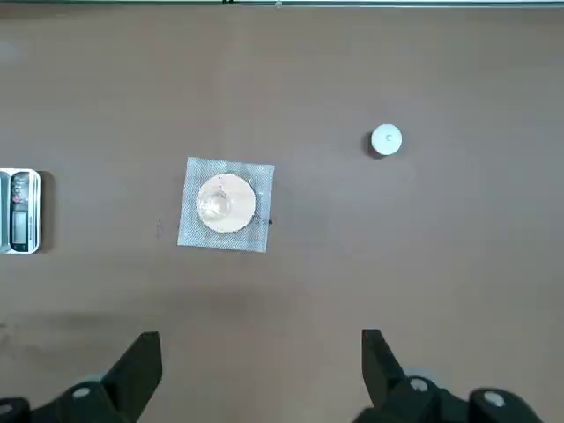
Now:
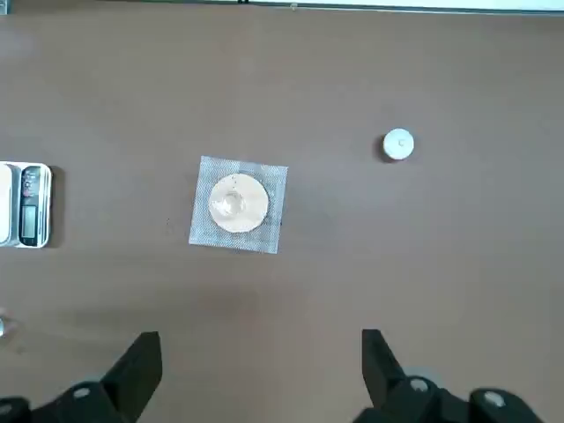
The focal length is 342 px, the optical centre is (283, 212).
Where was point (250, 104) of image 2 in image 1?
[238, 104]
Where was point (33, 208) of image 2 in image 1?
[23, 214]
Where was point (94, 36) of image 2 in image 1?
[80, 40]
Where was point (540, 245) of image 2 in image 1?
[532, 237]
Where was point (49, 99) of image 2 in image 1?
[37, 104]
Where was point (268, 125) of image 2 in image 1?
[256, 124]
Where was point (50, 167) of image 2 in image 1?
[39, 173]
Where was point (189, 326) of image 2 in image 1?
[183, 327]
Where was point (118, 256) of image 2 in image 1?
[110, 259]
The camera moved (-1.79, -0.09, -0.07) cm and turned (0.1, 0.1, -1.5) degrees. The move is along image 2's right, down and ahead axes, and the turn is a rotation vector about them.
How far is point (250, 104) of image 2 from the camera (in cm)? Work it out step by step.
Match in image 1: (238, 104)
Lens distortion: small
With the camera's turn undone = (238, 104) rotated by (-0.1, -0.1, 1.5) degrees = (240, 103)
Parallax in x = 240 − 250 = -10 px
Pixels from centre = 240 − 283 = -43 px
Depth = (focal length × move right − pixels from centre × move ahead) ÷ parallax = (342 × (-1.79) − (-43) × (-0.07)) ÷ (-10) = (-612.18 − 3.01) ÷ (-10) = -615.19 ÷ (-10) = 61.5 cm
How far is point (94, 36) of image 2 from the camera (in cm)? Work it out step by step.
Match in image 1: (80, 40)
Lens distortion: small
With the camera's turn undone = (80, 40) rotated by (-0.1, -0.1, 1.5) degrees = (84, 35)
Parallax in x = 84 − 94 = -10 px
Pixels from centre = 84 − 283 = -199 px
Depth = (focal length × move right − pixels from centre × move ahead) ÷ parallax = (342 × (-1.79) − (-199) × (-0.07)) ÷ (-10) = (-612.18 − 13.93) ÷ (-10) = -626.11 ÷ (-10) = 62.6 cm
